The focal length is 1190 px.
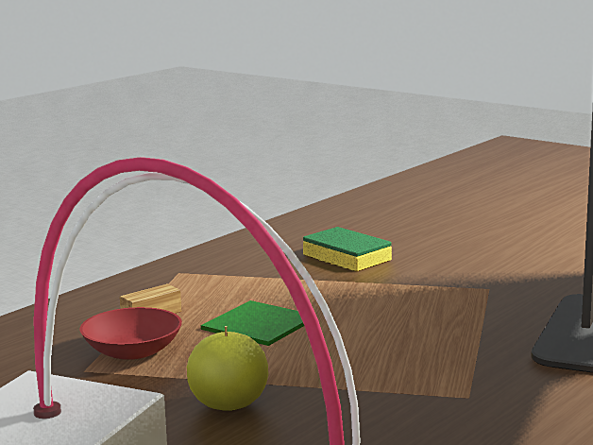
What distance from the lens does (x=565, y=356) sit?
50.36 inches

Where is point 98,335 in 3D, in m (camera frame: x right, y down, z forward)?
(-0.226, 0.129, 1.360)

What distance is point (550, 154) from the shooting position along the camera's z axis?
2.232m

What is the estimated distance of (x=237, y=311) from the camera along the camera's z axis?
1448mm

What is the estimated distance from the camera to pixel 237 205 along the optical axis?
789 mm

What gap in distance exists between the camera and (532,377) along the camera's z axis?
125.3 cm

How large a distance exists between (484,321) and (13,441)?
28.37 inches

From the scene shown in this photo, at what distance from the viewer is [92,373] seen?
129.1 cm

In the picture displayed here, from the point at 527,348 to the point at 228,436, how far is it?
38.2cm

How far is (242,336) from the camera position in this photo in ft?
3.892

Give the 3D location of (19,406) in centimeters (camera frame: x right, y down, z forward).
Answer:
(-20.5, 13.6, 88.2)

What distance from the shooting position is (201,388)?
3.820ft
